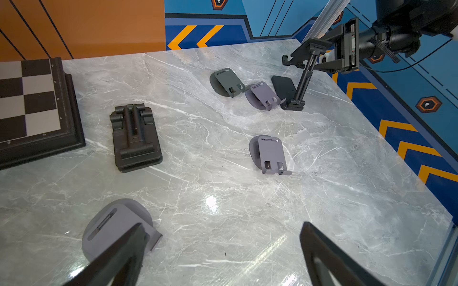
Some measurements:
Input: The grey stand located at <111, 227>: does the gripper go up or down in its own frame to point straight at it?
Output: To aim directly at the grey stand located at <111, 227>, the end effector must shift, in its own frame, down.
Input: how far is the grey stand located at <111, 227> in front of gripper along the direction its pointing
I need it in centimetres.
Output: Projected onto the approach axis, the distance from the fingertips to the grey stand located at <111, 227> comes to 7.7 centimetres.
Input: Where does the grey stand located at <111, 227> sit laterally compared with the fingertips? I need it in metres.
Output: Measured left/right from the fingertips, the grey stand located at <111, 227> sits 0.147 metres to the left.
